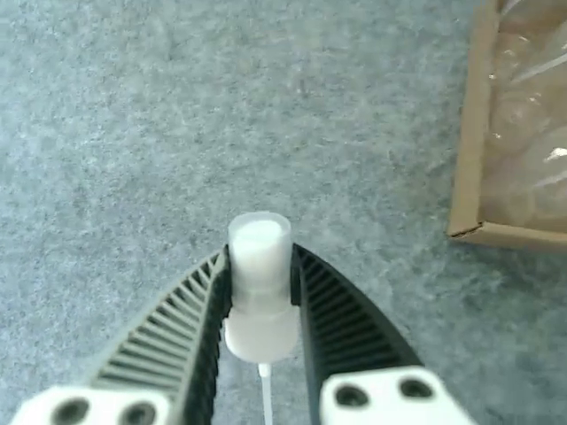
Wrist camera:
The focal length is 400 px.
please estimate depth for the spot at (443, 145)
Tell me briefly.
0.287m or so.
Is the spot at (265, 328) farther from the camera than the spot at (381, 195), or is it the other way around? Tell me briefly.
It's the spot at (381, 195).
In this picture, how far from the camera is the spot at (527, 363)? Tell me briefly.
0.254m, roughly.
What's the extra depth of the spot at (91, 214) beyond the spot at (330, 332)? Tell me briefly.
Something like 0.209m.
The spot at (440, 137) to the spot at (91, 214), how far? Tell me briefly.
0.265m or so.
